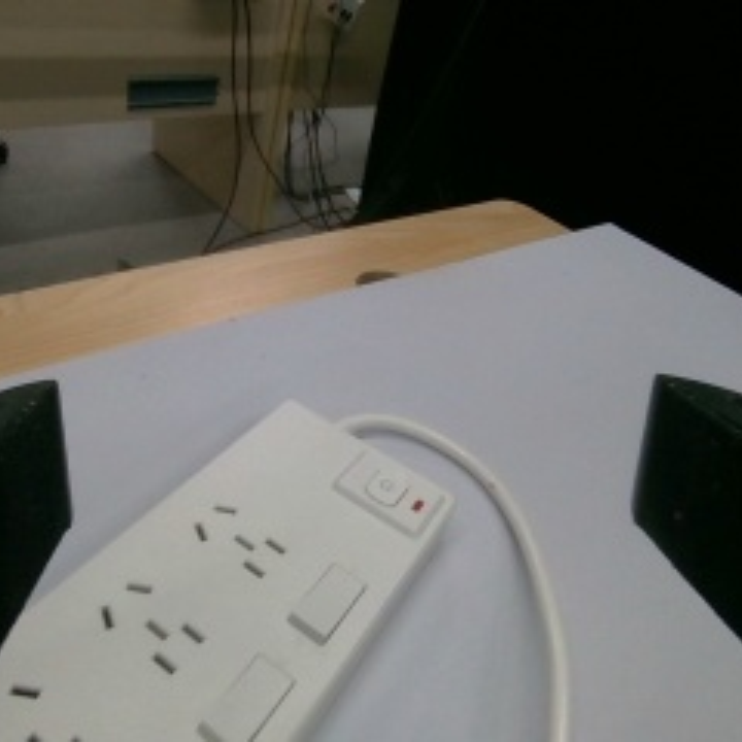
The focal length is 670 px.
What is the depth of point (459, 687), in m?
0.233
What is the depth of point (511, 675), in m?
0.240
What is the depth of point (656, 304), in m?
0.483
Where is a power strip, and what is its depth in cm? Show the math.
Position in the image: (224, 595)
Edge pixels: (105, 548), (320, 704)
Apparent span = sqrt((320 - 105)^2 + (704 - 548)^2) = 266 px
Real span: about 8.5 cm
Depth = focal length * real span / apparent span = 670 * 8.5 / 266 = 21.4 cm
